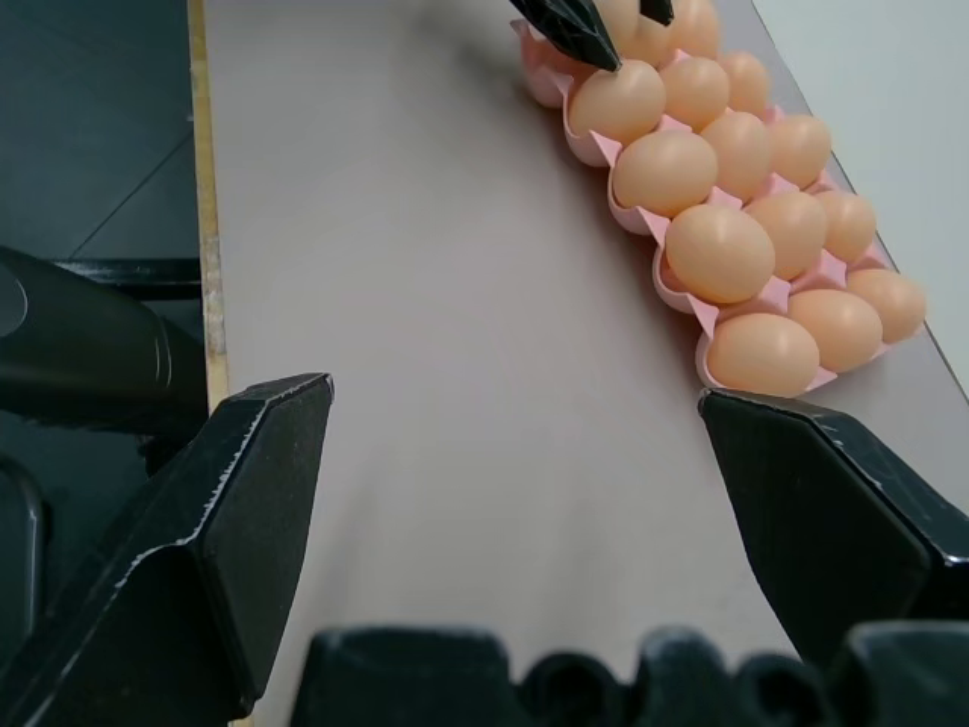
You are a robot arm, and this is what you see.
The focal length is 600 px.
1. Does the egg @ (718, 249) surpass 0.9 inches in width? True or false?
true
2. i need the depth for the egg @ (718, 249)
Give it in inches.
9.7
